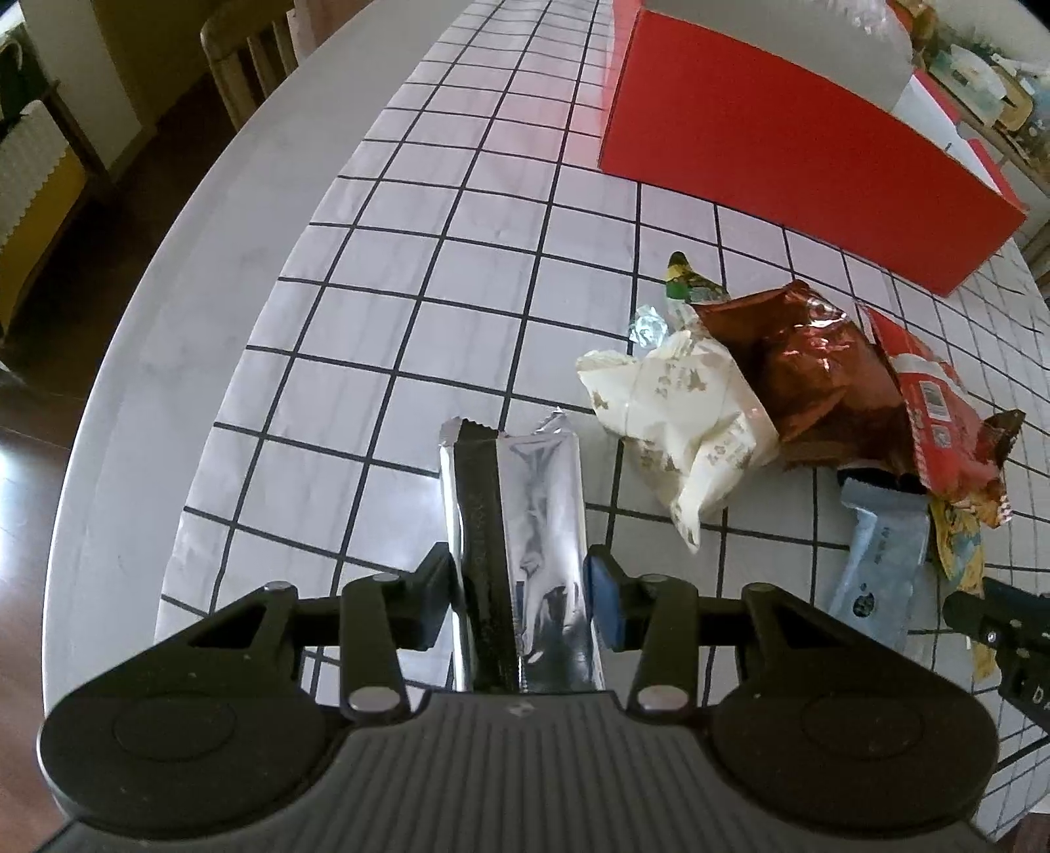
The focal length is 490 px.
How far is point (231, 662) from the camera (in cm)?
6.0
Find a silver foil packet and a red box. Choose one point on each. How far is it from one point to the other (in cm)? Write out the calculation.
Silver foil packet: pixel (512, 493), depth ≈ 13.4 cm
Red box: pixel (713, 117), depth ≈ 19.3 cm
Gap across the image ≈ 20.0 cm
Depth gap = 19.3 - 13.4 = 5.9 cm
Distance = √(gap across the image² + depth gap²) = √(20.0² + 5.9²) = 20.9 cm
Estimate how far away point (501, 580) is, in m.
0.13
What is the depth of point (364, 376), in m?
0.19
